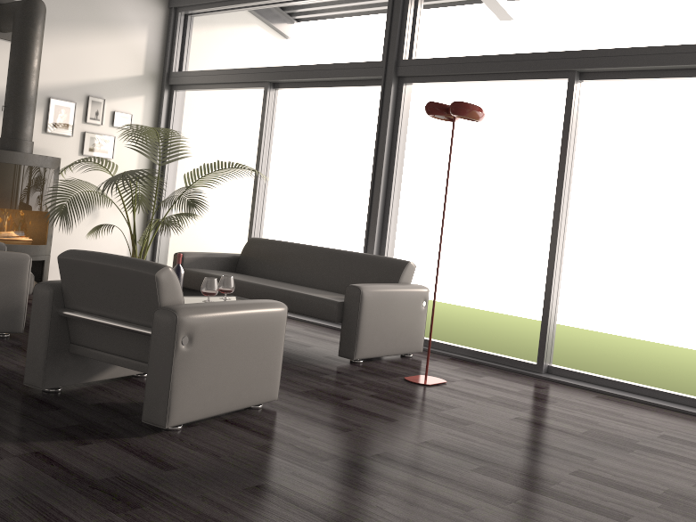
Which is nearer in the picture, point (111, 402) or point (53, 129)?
point (111, 402)

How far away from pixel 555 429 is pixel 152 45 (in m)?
6.31

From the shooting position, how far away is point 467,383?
5.21 m

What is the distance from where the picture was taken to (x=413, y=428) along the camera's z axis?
13.0 feet

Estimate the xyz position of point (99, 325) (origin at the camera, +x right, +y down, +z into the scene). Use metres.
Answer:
(-1.17, 0.30, 3.73)

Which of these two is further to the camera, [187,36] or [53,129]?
[187,36]

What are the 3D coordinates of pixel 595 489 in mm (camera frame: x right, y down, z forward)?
(1024, 943, 3322)

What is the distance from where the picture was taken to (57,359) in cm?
384

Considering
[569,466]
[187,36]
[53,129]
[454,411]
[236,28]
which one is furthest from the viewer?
[236,28]

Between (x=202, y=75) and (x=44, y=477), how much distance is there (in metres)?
6.14

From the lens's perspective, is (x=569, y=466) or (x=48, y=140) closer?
(x=569, y=466)

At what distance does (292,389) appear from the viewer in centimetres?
450

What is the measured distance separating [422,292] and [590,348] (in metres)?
2.38

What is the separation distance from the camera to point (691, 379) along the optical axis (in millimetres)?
6364

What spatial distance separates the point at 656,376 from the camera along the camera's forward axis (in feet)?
20.7

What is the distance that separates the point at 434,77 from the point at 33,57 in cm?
354

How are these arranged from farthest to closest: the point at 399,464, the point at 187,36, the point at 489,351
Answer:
the point at 187,36 → the point at 489,351 → the point at 399,464

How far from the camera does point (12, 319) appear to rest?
5.03 m

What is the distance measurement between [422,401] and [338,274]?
1.94 meters

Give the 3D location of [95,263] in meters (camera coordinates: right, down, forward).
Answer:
(-1.15, 0.01, 3.61)

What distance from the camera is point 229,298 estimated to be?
541 centimetres

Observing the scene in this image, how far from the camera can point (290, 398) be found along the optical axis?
4289mm

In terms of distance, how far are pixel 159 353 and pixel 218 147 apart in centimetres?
634
